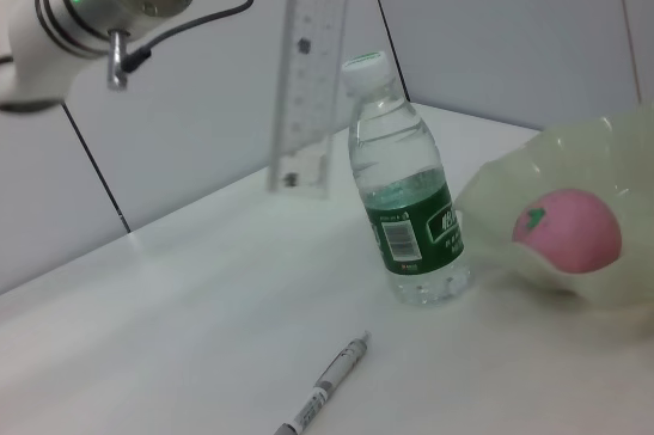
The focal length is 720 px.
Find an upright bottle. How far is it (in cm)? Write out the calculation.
Location: (403, 190)
Edge pixels: (359, 56), (441, 300)
Span in the image = √((441 - 359)² + (300 - 56)²) = 257 px
Real span ≈ 17.9 cm
Depth = focal length × real span / span in the image = 720 × 17.9 / 257 = 50.1 cm
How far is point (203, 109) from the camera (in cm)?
87.3
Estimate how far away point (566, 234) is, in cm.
44.6
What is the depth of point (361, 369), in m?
0.477
